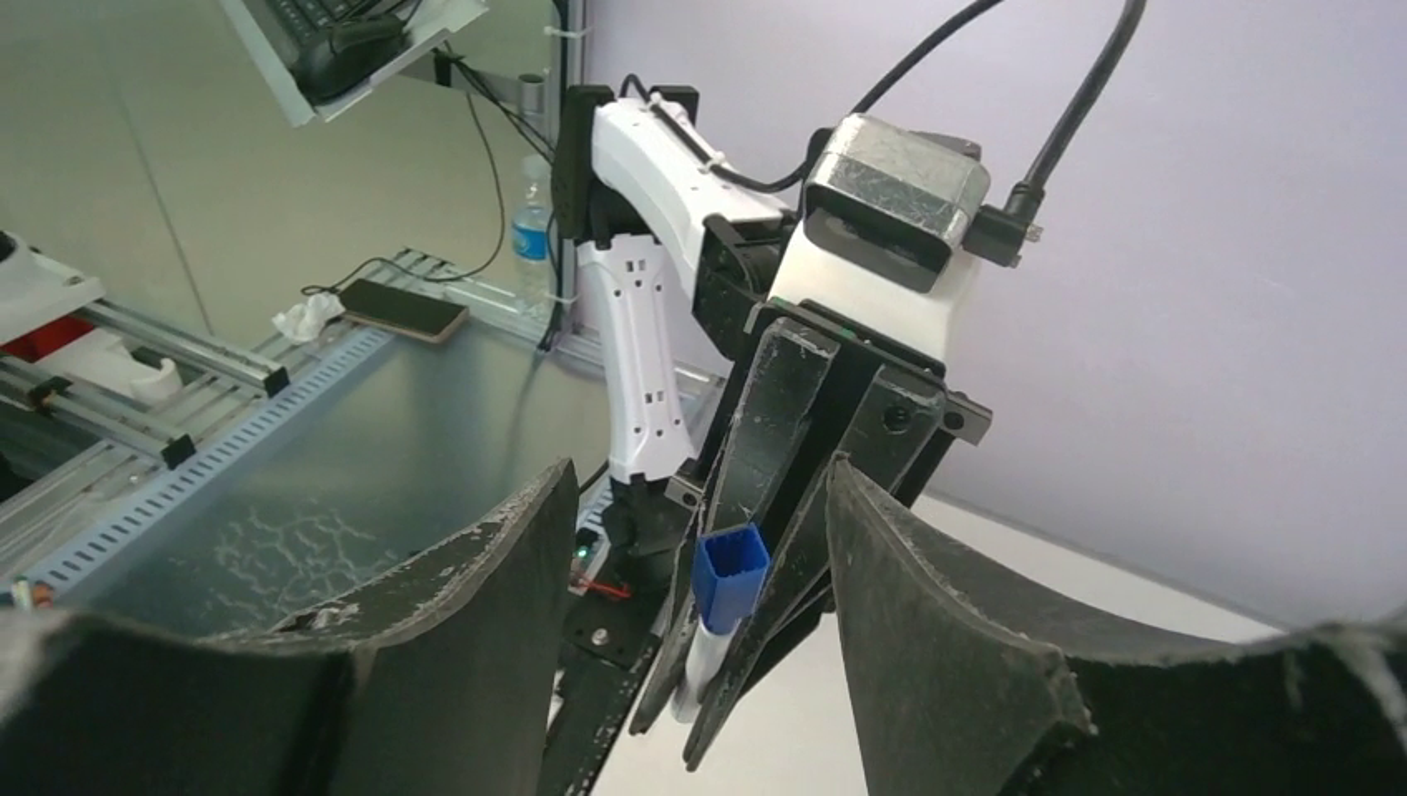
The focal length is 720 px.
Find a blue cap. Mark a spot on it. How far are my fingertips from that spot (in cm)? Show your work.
Where the fingertips would meet: pixel (701, 479), depth ≈ 14.9 cm
Blue cap: pixel (730, 559), depth ≈ 15.7 cm
Ahead = object depth - fingertip depth = 15.7 - 14.9 = 0.8 cm
Right of the fingertips ≈ 0.6 cm
Down from the fingertips ≈ 1.9 cm
Distance = √(ahead² + right² + down²) = √(0.8² + 0.6² + 1.9²) = 2.1 cm
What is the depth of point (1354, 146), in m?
0.550
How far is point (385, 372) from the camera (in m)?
0.839
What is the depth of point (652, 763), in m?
0.561
